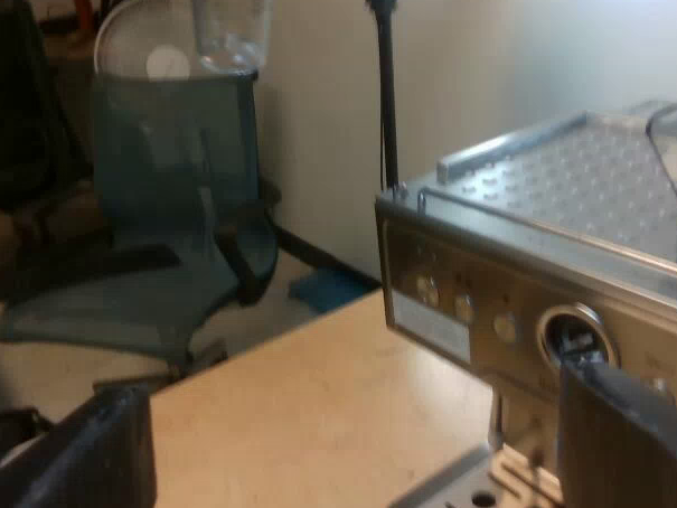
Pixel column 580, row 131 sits 0.461 m from the camera.
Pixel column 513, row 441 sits 0.569 m from the camera.
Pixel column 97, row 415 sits 0.091 m from the camera.
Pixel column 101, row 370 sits 2.089 m from the camera.
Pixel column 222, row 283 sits 1.508 m from the camera.
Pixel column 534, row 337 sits 0.342 m from the camera.
